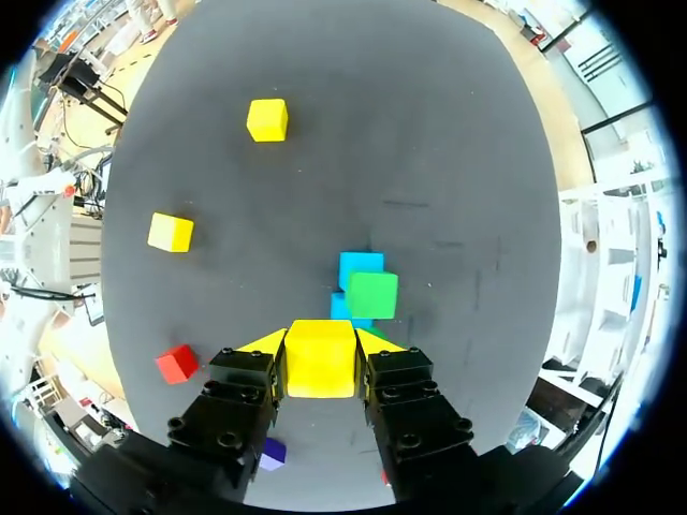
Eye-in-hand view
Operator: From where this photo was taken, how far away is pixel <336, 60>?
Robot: It's roughly 19.8 cm from the lens.
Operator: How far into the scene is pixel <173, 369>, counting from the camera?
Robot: About 15.8 cm from the camera.
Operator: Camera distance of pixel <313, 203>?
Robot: Somewhere near 19.6 cm.
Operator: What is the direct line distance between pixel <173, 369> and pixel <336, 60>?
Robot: About 37.7 cm apart.
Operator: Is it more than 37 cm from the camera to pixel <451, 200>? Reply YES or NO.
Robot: NO
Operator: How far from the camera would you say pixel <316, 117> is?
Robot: Somewhere near 19.7 cm.
